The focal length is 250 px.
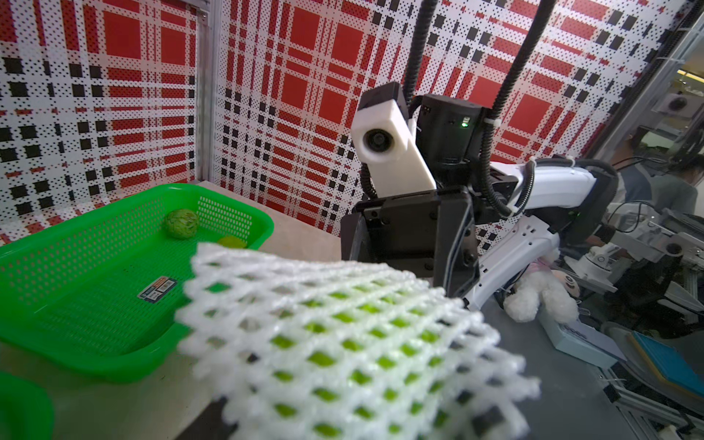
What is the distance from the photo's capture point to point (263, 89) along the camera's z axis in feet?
2.289

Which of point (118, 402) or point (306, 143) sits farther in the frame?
point (306, 143)

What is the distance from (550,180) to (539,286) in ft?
1.752

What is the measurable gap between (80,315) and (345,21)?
0.736m

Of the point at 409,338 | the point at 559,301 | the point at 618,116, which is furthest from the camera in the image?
the point at 559,301

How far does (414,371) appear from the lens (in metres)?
0.060

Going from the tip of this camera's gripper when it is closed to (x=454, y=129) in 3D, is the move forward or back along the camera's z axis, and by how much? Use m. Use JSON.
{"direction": "forward", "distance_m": 0.134}

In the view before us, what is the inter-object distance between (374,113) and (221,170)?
0.818 meters

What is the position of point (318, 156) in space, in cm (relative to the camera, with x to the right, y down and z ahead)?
(-11.1, -17.1, 74.5)

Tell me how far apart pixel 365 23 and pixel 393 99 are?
56.4cm

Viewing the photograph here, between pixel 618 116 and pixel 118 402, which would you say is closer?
pixel 118 402

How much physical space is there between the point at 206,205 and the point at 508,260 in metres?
0.649

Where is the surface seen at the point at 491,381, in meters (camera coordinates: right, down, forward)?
(0.036, 0.041, 0.067)

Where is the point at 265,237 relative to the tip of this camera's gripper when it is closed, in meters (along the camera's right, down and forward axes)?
(-0.189, -0.011, 0.421)

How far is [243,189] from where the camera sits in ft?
2.760

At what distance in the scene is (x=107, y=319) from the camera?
38.2 cm

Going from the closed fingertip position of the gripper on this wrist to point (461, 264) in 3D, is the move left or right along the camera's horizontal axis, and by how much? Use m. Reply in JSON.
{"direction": "right", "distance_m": 0.067}

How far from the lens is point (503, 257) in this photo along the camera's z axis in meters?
0.448

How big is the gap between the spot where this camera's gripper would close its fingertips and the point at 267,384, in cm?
5.1

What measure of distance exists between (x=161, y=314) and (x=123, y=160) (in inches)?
15.93

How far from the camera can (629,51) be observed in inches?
20.52

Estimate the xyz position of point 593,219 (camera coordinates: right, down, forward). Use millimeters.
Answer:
(372, 3, 387)

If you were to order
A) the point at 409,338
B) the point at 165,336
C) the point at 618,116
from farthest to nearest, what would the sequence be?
the point at 618,116, the point at 165,336, the point at 409,338

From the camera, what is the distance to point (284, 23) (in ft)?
2.047

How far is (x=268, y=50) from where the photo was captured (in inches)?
25.84

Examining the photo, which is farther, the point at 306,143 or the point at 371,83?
the point at 306,143

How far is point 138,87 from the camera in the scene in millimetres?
559
